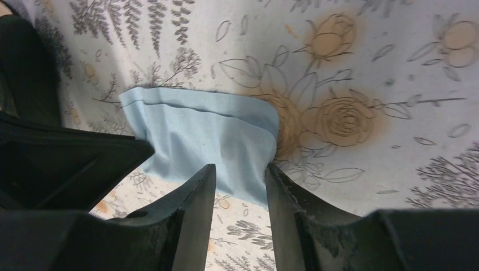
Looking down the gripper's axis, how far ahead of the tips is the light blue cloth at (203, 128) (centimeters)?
approximately 2.6 cm
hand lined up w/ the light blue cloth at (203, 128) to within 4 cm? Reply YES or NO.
YES
